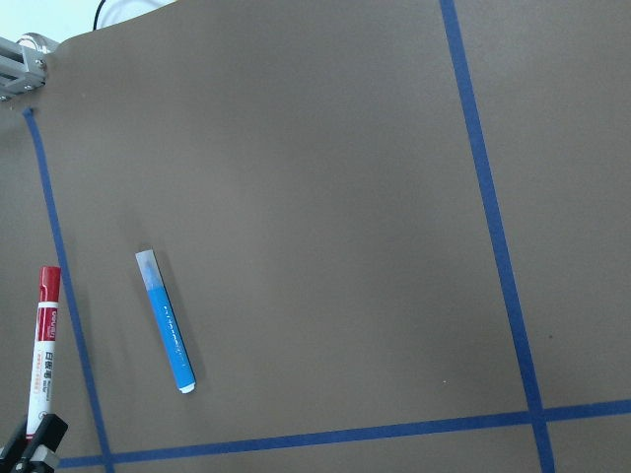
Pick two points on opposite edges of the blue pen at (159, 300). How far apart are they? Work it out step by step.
Real size ≈ 13.2 cm
Endpoints: (144, 251), (188, 391)
Size in pixels = sqrt((188 - 144)^2 + (391 - 251)^2) = 147 px
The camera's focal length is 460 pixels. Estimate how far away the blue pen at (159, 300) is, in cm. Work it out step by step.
Depth = focal length * real size / size in pixels = 460 * 13.2 / 147 = 41.3 cm
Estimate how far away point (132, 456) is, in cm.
43.8
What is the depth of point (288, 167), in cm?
38.4
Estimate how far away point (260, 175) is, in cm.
39.1
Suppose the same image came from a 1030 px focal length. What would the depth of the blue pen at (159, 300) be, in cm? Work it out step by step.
Depth = focal length * real size / size in pixels = 1030 * 13.2 / 147 = 92.5 cm
